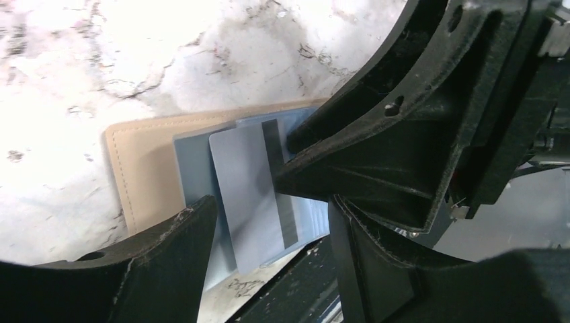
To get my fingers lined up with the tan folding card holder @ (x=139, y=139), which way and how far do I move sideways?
2.7 in to the left
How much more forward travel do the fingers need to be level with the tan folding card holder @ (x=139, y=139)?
0.9 in
